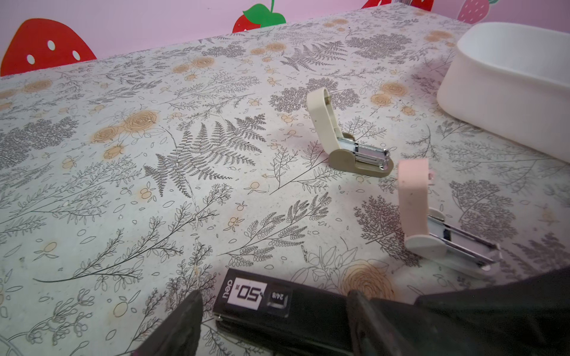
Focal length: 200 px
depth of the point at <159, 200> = 192 mm
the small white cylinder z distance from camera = Not visible
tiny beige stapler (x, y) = <354, 150>
